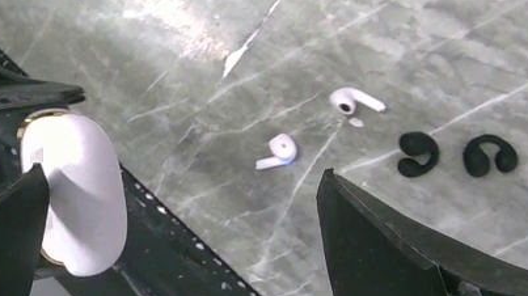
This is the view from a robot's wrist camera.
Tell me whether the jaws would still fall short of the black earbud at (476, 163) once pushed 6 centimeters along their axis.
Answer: yes
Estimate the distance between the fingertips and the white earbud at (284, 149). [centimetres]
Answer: 18.2 centimeters
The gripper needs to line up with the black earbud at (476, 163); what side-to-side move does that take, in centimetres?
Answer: right: 15.5 centimeters
